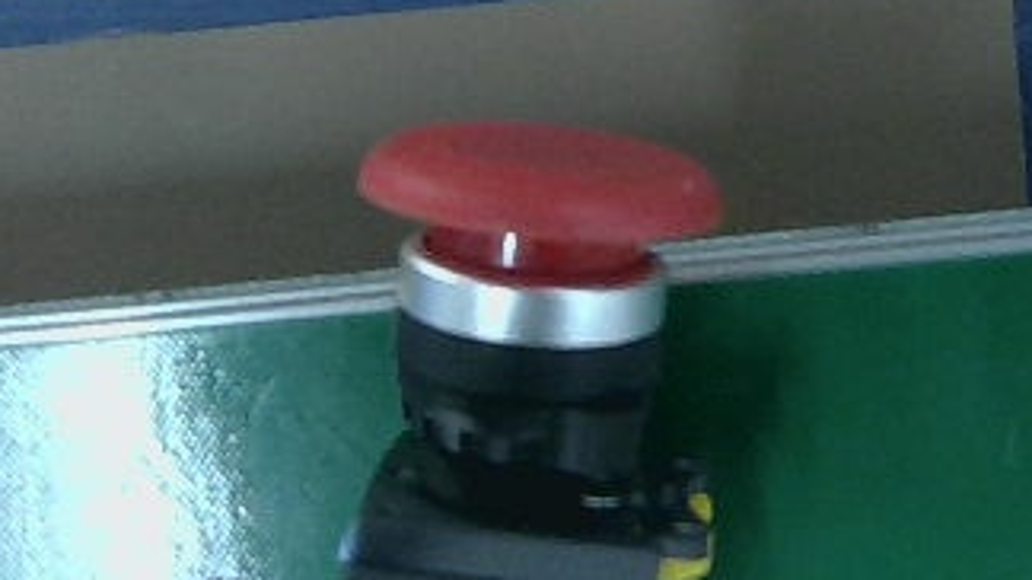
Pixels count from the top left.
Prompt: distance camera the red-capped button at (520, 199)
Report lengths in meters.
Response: 0.168

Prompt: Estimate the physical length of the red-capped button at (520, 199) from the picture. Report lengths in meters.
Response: 0.042

